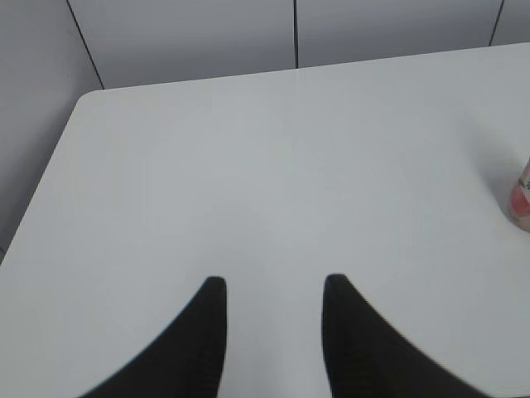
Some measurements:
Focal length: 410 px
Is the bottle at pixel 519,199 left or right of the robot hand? Right
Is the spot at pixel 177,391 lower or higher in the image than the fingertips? Lower
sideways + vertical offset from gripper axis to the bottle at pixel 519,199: 0.267 meters right and 0.095 meters down
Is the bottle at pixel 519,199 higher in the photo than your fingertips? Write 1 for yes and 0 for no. 1
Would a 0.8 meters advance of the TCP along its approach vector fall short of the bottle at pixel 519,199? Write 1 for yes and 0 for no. 0
